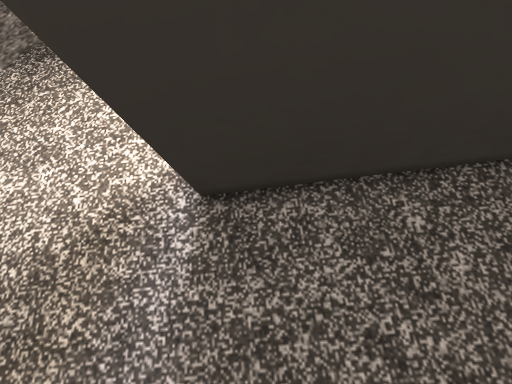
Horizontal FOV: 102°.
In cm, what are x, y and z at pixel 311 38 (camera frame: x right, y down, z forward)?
(3.3, -9.0, 12.3)

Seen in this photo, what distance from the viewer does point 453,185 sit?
0.342 metres

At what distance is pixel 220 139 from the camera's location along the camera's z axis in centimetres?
20.9

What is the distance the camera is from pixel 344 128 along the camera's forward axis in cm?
21.4

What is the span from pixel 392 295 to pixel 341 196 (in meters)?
0.158

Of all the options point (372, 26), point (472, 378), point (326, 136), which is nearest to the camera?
point (372, 26)

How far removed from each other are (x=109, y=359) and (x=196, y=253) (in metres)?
0.181

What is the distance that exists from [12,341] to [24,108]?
0.451 m

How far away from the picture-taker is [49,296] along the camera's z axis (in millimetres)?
325

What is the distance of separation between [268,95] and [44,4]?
12.5 centimetres

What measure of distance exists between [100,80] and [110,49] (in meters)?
0.027

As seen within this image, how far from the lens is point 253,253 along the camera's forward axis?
1.073 ft

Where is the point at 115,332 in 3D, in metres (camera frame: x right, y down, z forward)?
(-0.205, 0.205, 0.303)

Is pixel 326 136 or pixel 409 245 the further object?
pixel 409 245

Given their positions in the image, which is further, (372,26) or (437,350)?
(437,350)

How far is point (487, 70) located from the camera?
16.1 cm

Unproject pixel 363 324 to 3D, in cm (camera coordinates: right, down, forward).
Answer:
(14.9, 18.3, 28.8)

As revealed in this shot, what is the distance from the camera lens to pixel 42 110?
1.470 feet

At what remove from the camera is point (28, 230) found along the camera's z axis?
362 mm

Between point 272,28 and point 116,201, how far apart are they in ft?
1.237

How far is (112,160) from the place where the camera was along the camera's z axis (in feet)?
1.303

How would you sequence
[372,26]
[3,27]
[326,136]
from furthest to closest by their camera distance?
1. [3,27]
2. [326,136]
3. [372,26]
